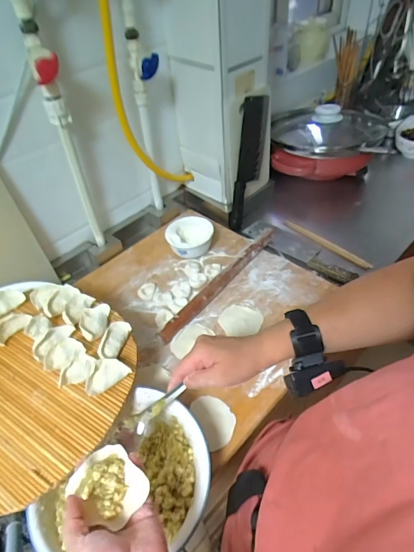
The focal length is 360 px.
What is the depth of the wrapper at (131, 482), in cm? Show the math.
Opposite edges: (86, 523), (145, 474)
True span ≈ 7.7 cm
Span in the image = √((145 - 86)² + (523 - 474)²) = 77 px
Depth = focal length · true span / span in the image = 360 · 7.7 / 77 = 36.0 cm
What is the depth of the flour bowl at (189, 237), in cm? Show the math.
Opposite edges: (164, 234), (213, 234)
True span ≈ 11.2 cm
Span in the image = 213 - 164 = 49 px
Depth = focal length · true span / span in the image = 360 · 11.2 / 49 = 82.3 cm
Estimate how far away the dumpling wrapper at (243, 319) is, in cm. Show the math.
Opposite edges: (217, 320), (263, 320)
True span ≈ 8.8 cm
Span in the image = 263 - 217 = 46 px
Depth = focal length · true span / span in the image = 360 · 8.8 / 46 = 68.9 cm
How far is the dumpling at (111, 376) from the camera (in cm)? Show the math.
Opposite edges: (86, 391), (124, 363)
True span ≈ 6.6 cm
Span in the image = √((124 - 86)² + (391 - 363)²) = 47 px
Depth = focal length · true span / span in the image = 360 · 6.6 / 47 = 50.6 cm
